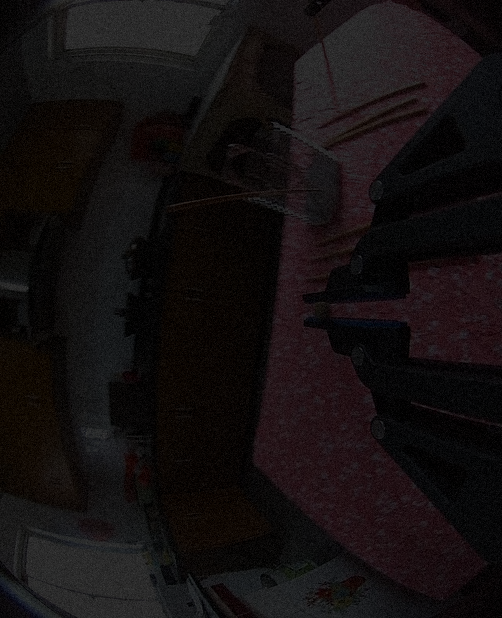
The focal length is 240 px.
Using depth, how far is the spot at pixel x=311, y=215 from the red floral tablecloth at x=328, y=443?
35.6 cm
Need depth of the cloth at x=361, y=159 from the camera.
28.5 cm
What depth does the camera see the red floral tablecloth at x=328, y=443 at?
28.6 cm
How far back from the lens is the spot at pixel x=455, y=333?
16.5 cm
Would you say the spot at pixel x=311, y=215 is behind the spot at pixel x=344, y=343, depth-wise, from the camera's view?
yes
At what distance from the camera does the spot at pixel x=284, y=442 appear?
36.6 cm
